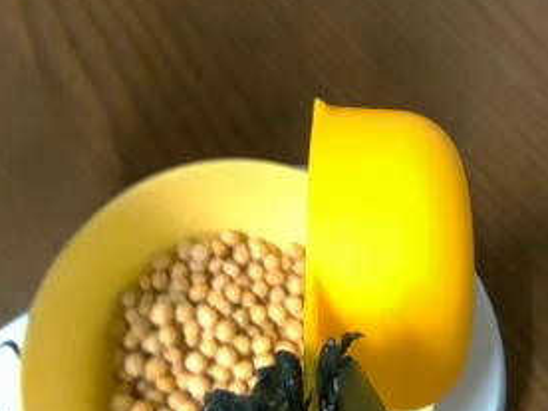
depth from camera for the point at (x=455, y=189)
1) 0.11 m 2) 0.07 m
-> 1
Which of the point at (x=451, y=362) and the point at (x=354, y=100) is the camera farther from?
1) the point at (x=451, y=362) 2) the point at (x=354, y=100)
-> 2
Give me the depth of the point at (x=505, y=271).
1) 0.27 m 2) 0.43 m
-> 1
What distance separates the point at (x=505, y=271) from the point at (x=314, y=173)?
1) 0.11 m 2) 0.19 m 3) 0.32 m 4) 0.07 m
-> 2
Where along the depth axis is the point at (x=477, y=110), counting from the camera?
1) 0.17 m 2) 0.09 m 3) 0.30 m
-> 3
